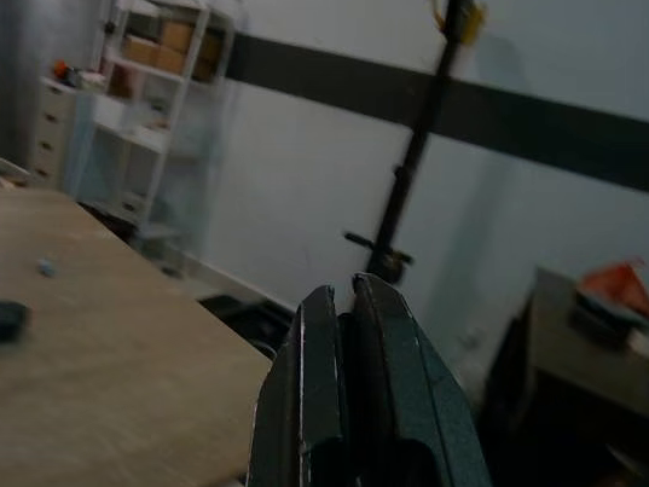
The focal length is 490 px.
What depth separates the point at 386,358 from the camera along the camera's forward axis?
75 millimetres

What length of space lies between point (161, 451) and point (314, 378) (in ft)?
0.977

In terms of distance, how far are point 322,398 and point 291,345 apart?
0.014m

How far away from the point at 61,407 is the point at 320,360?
0.329 m

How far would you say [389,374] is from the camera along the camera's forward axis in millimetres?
72

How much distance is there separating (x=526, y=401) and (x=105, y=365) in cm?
61.1

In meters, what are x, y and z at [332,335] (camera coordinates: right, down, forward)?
(0.001, 0.016, 0.083)

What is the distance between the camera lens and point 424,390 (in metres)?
0.071

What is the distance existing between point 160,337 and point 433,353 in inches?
16.60

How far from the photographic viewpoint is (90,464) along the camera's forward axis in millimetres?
297

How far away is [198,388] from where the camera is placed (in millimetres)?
401

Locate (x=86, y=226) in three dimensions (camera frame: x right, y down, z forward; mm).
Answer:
(-342, -24, 686)

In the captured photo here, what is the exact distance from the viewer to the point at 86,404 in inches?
13.59

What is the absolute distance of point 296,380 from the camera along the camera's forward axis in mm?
74

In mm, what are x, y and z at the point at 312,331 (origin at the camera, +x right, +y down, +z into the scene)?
(-2, 15, 83)

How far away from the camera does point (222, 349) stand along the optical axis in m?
0.470

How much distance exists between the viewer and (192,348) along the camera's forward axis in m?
0.456
